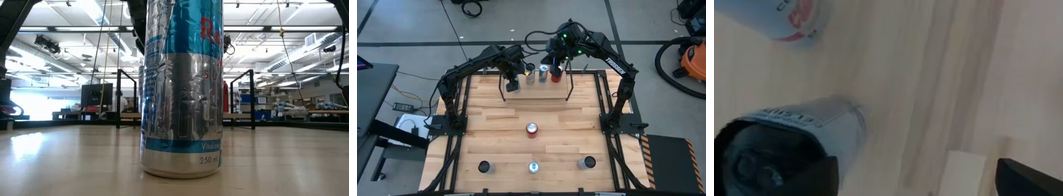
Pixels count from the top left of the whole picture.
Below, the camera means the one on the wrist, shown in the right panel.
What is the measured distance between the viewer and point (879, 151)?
280 millimetres

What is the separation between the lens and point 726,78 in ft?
0.919

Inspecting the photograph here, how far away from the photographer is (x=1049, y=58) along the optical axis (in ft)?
1.062

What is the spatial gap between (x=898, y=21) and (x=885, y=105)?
76 mm

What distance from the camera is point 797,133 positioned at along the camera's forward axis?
0.397 ft

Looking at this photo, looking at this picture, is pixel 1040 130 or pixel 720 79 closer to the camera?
pixel 720 79

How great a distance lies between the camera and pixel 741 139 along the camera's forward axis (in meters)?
0.123

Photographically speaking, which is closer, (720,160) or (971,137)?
(720,160)

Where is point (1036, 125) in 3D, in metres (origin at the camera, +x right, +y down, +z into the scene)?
(0.161, 0.030, 0.324)

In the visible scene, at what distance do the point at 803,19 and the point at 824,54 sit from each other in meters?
0.058

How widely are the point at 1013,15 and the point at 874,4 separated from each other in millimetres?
150

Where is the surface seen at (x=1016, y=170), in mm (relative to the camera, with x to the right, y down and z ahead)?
(40, 23, 93)

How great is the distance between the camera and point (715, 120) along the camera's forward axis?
0.919 ft

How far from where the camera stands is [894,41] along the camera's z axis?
0.921ft

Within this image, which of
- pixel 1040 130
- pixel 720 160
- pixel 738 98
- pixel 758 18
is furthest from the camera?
pixel 1040 130

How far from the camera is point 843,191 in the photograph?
28.0cm

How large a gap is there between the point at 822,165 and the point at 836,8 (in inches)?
8.47
